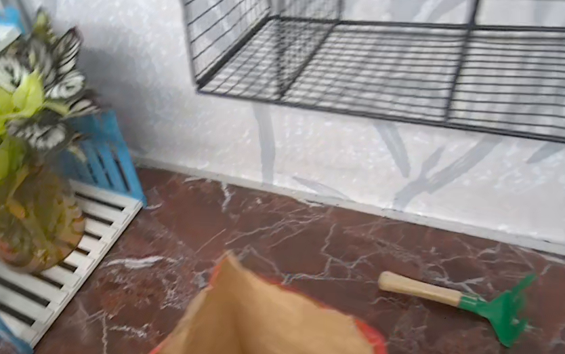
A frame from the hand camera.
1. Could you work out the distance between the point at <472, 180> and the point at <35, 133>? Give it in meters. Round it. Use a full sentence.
As the crow flies, the point at <472, 180> to the point at <35, 133> is 0.54 meters.
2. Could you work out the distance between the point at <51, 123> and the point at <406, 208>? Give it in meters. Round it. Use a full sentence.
As the crow flies, the point at <51, 123> to the point at <406, 208> is 0.49 meters.
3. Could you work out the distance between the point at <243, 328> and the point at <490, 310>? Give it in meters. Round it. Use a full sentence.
As the crow flies, the point at <243, 328> to the point at <490, 310> is 0.34 meters.
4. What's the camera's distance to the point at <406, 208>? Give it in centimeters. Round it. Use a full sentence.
Along the camera's viewing axis, the point at <406, 208> is 71 centimeters out.
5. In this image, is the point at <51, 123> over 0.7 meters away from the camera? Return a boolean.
False
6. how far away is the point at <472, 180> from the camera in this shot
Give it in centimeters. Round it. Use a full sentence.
The point at <472, 180> lies at roughly 65 centimeters from the camera.
